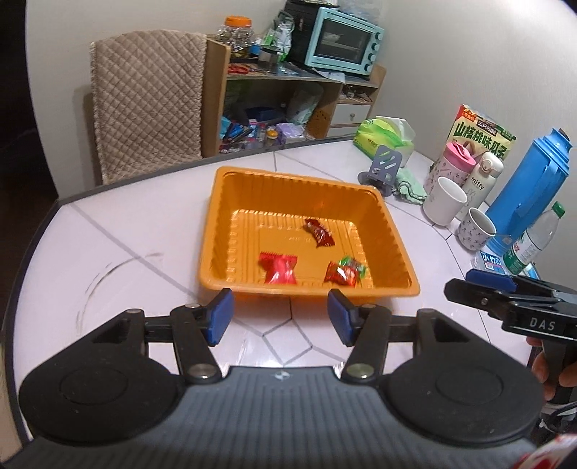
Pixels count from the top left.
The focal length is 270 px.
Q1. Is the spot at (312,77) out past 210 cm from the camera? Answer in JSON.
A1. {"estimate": false}

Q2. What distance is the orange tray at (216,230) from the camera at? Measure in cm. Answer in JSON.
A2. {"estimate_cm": 31.9}

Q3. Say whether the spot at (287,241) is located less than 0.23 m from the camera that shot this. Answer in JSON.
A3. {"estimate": false}

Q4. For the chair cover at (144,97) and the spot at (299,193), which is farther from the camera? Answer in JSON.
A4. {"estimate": "chair cover at (144,97)"}

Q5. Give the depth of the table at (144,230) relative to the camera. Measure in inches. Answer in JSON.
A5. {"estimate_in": 14.5}

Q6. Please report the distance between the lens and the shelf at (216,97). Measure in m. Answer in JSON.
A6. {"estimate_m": 0.870}

